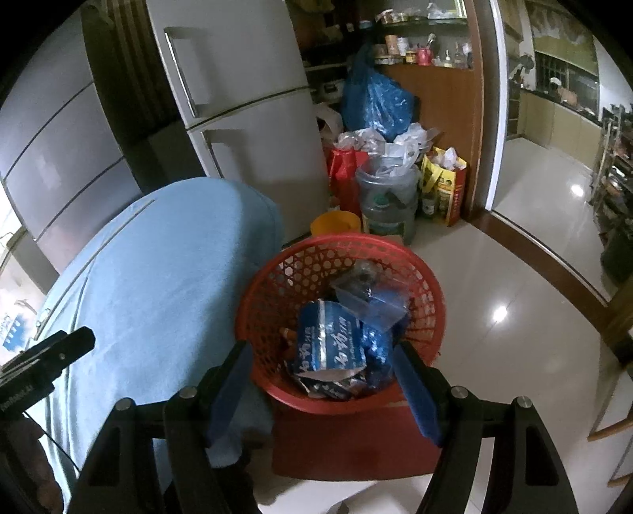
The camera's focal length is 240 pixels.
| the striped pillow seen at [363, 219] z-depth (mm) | not in frame |
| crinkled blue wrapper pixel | [376, 348] |
